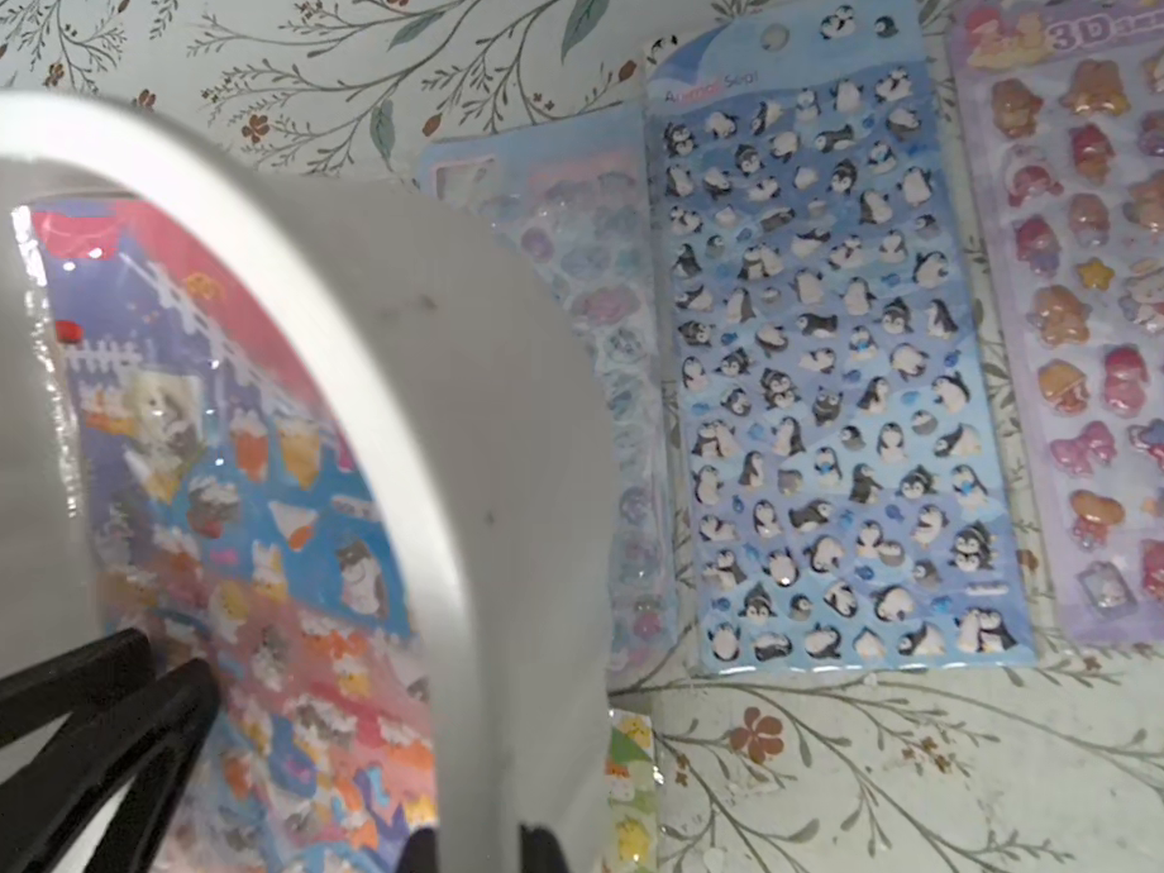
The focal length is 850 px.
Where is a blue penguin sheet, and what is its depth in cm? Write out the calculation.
Location: (855, 554)
Edges: (760, 14), (869, 667)
Span in pixels = √((869 - 760)² + (667 - 14)²) = 662 px
Actual span ≈ 21.8 cm
Distance = focal length · actual span / span in pixels = 850 · 21.8 / 662 = 28.0 cm
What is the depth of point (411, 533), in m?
0.064
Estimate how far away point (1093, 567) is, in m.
0.246
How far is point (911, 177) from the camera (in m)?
0.287
